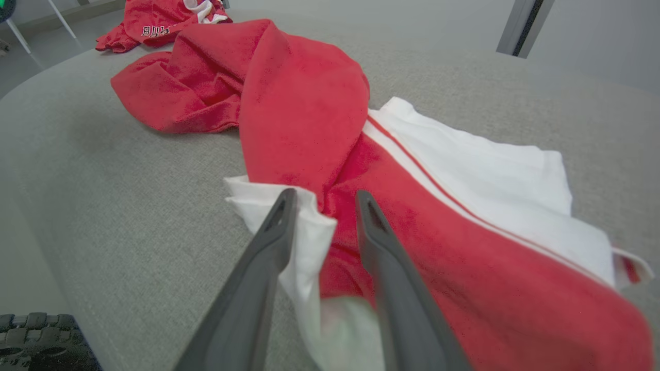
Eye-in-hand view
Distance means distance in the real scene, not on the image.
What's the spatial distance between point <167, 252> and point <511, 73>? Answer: 34.3 cm
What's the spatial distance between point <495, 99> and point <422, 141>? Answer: 9.7 cm
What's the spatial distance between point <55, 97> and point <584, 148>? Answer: 49.2 cm
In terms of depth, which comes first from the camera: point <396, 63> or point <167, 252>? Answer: Point <167, 252>
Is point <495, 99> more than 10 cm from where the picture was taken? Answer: Yes
